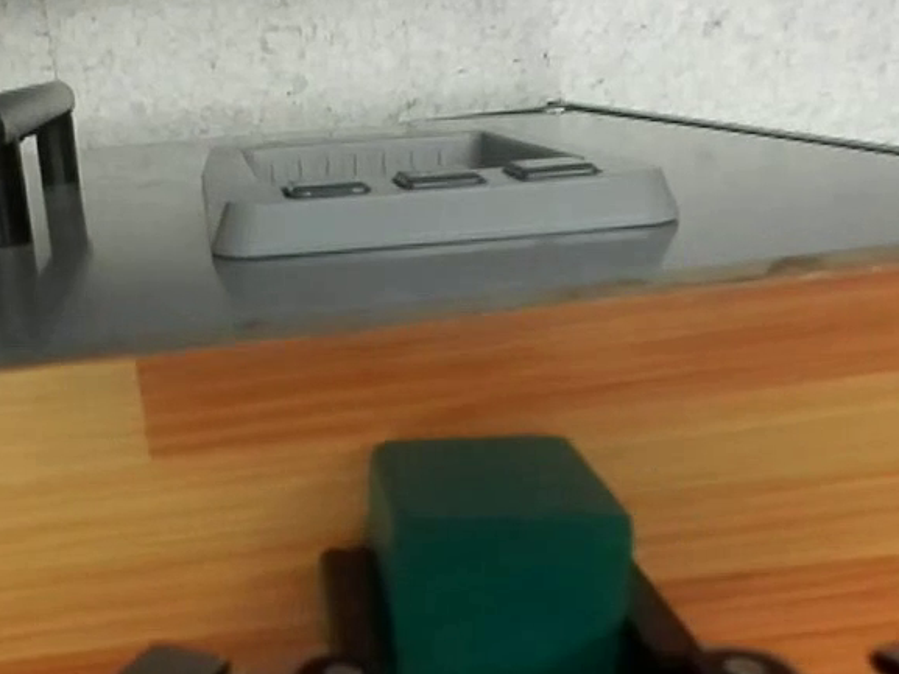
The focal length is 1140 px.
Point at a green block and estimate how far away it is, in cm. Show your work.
Pixel: (511, 604)
Endpoints: (381, 583), (635, 574)
Span in pixels = sqrt((635 - 381)^2 + (583 - 574)^2) = 254 px
Physical span: about 3.2 cm
Depth = focal length * physical span / span in pixels = 1140 * 3.2 / 254 = 14.4 cm
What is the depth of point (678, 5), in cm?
70.6
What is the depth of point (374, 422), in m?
0.17
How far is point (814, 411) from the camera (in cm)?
17.2
